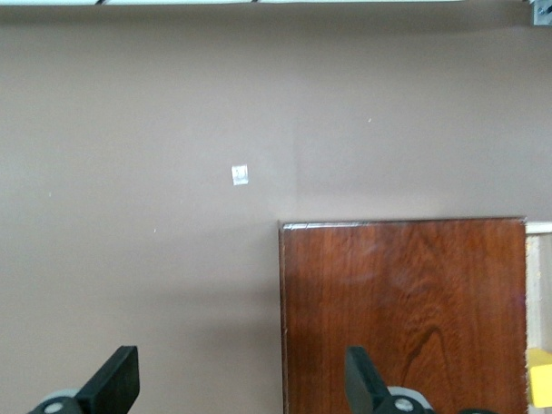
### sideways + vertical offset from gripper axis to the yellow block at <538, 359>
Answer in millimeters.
right 345 and down 128

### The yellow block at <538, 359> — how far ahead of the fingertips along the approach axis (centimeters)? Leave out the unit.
25.2

